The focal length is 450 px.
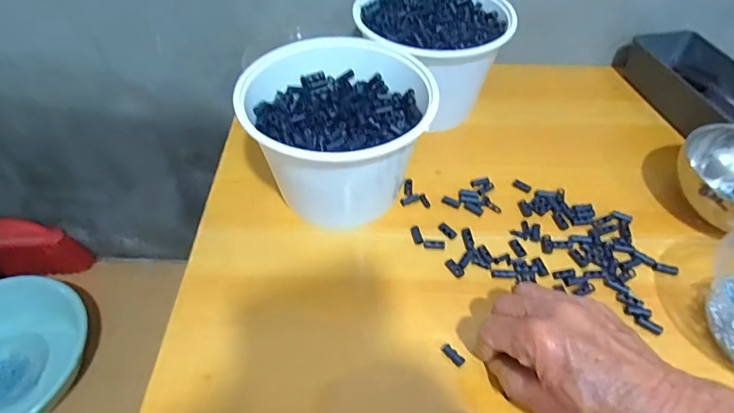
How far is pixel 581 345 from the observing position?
0.26 meters

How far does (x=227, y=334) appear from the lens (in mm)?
355

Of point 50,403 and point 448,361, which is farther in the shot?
point 50,403

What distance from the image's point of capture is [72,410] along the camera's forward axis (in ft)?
2.63

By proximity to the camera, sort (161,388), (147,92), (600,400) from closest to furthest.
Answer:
(600,400), (161,388), (147,92)

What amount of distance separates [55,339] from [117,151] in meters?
0.41

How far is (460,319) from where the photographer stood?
0.37m

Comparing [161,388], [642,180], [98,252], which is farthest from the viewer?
[98,252]

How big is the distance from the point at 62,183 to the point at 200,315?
23.15 inches

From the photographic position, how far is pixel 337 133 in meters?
0.42

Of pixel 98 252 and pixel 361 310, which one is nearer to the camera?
pixel 361 310

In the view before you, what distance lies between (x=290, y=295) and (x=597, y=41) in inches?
20.64

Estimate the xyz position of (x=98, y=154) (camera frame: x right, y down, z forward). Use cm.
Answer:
(-43.1, -8.3, 72.3)

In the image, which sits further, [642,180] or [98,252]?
[98,252]

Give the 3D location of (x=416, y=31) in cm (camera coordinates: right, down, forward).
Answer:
(5.1, -18.0, 46.4)

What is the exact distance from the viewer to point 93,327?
0.86 meters

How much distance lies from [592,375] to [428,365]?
12.4cm

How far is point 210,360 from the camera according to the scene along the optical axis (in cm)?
34.1

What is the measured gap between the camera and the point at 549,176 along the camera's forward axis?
47.3cm

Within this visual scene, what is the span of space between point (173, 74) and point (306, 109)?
29.7 centimetres

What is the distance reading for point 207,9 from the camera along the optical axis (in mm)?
542

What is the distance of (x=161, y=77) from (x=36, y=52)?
0.15 meters

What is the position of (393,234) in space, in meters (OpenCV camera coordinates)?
(0.025, 0.026, 0.423)
